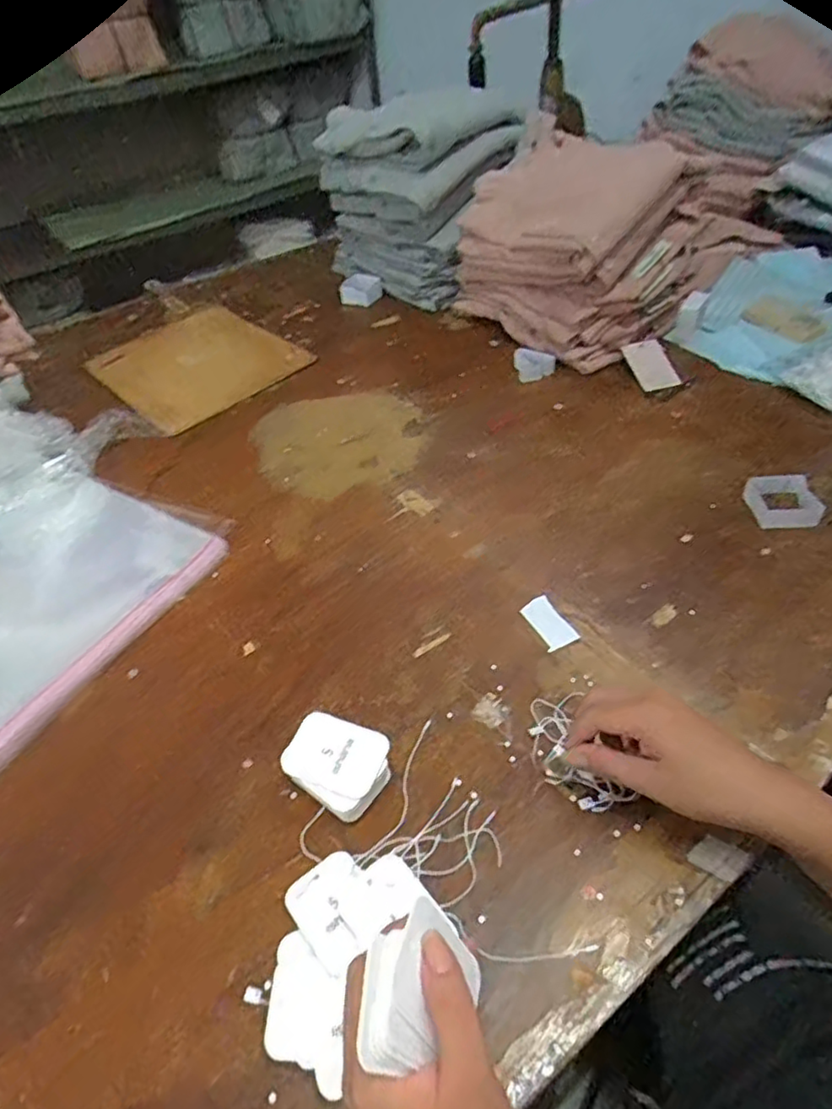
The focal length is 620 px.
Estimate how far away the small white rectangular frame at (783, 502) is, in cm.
62.3
